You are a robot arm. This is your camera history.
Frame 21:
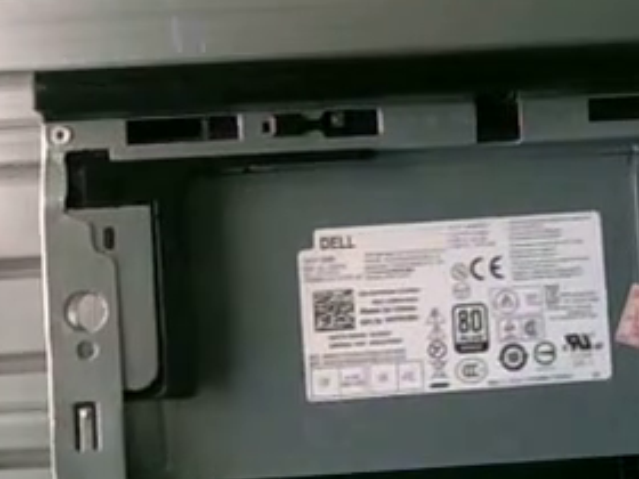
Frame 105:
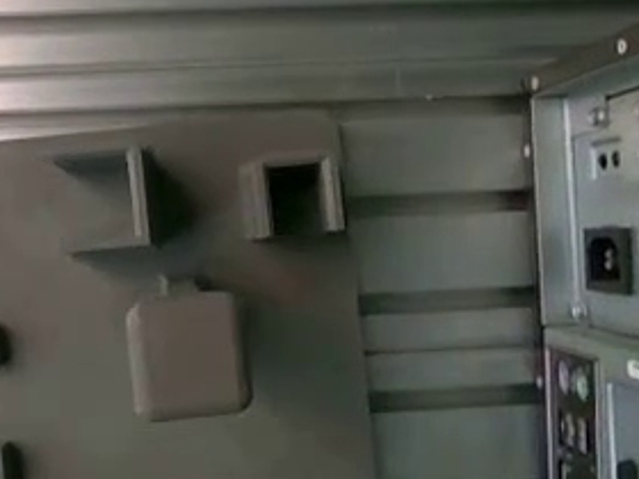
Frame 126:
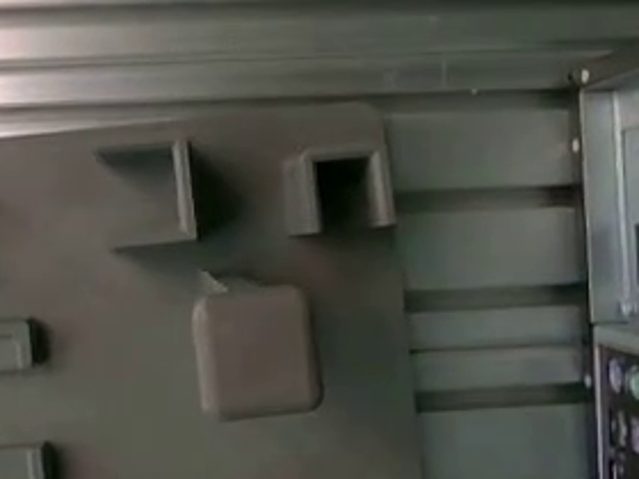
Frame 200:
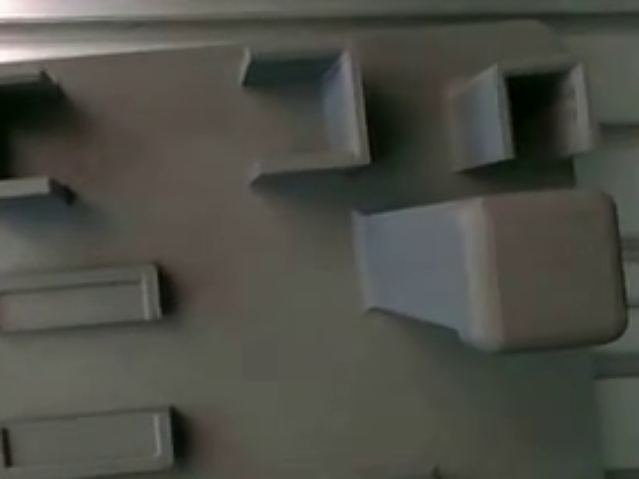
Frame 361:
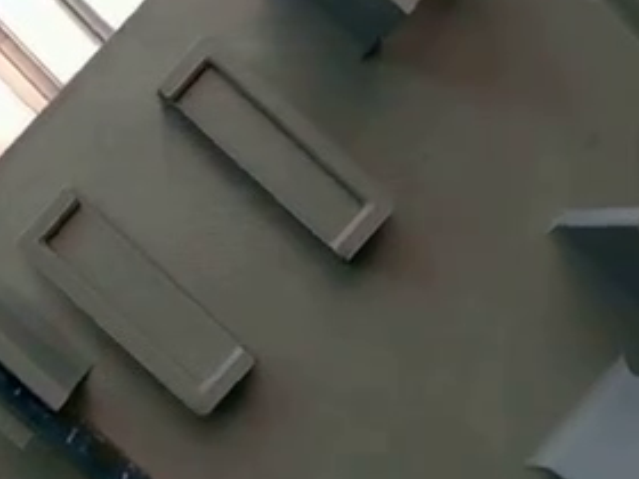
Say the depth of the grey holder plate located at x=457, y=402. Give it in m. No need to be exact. 0.22 m
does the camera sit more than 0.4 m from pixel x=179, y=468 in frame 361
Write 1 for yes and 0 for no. 0
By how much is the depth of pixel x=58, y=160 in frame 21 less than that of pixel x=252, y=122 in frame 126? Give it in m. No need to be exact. 0.14 m
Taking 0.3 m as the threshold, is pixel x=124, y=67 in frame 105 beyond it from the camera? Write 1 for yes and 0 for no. 1
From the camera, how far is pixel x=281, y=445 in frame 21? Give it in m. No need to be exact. 0.23 m
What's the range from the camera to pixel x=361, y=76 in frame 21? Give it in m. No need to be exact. 0.22 m
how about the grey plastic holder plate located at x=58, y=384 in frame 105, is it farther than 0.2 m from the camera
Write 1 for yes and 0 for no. 1
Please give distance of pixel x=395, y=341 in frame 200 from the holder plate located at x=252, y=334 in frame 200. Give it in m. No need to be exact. 0.05 m
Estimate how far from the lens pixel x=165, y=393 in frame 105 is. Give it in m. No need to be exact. 0.22 m
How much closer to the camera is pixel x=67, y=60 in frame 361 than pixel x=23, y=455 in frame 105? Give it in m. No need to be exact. 0.13 m
